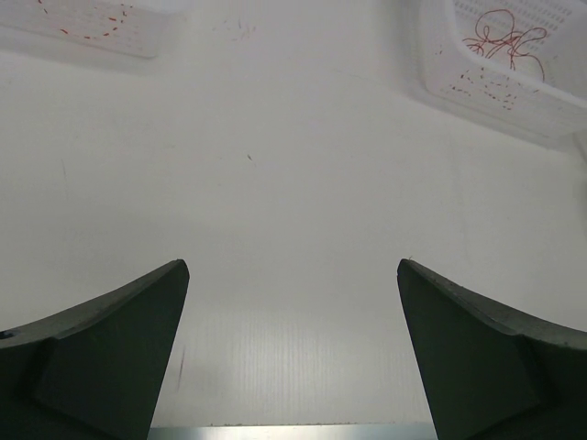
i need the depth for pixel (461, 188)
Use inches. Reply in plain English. I'd estimate 19.3 in.
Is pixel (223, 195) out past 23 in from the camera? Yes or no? No.
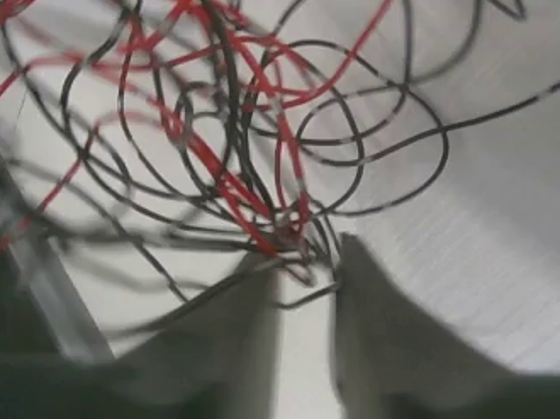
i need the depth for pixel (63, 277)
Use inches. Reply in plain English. I'd estimate 12.7 in.
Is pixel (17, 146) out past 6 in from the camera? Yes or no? Yes.
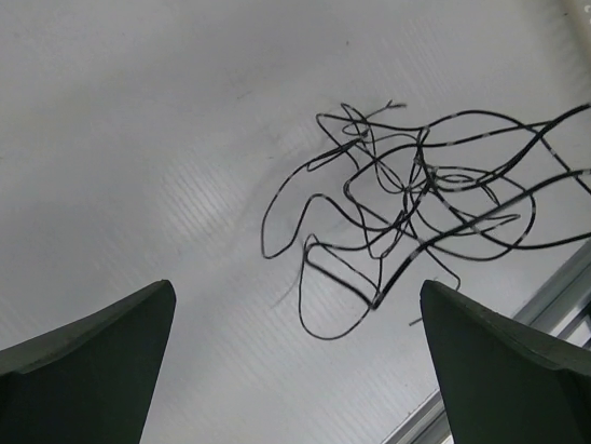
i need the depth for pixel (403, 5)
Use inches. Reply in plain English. I'd estimate 11.8 in.
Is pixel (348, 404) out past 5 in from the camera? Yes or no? Yes.
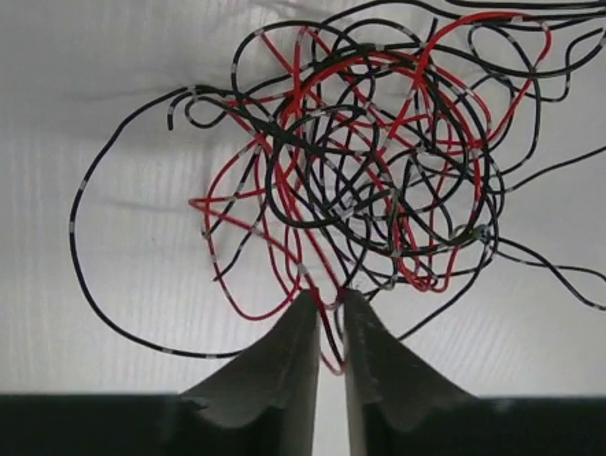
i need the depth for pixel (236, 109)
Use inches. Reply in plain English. I'd estimate 7.0 in.
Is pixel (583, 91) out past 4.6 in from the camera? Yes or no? Yes.
